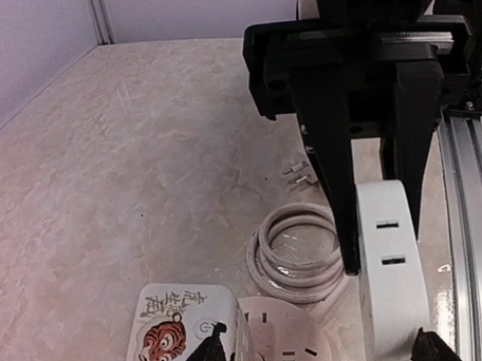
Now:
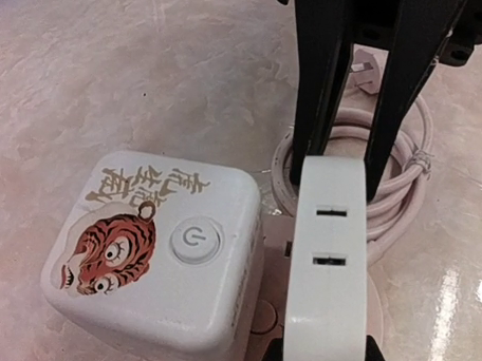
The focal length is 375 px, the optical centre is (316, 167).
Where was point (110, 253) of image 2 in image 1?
[163, 343]
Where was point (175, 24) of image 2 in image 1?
[151, 145]
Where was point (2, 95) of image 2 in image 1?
[23, 226]
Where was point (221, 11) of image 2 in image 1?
[185, 125]
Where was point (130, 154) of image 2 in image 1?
[157, 285]
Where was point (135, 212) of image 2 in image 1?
[171, 319]
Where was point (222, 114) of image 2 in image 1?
[204, 223]
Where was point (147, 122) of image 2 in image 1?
[150, 238]
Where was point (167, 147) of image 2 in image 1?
[169, 256]
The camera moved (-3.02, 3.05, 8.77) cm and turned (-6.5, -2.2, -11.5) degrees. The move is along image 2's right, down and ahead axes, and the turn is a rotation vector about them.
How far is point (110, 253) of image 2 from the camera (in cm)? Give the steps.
Match in image 1: (163, 343)
Lens distortion: too large to triangulate
Depth ≈ 8.7 cm
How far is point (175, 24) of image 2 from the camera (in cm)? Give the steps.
Match in image 1: (151, 145)
Lens distortion: too large to triangulate
Depth ≈ 34.5 cm
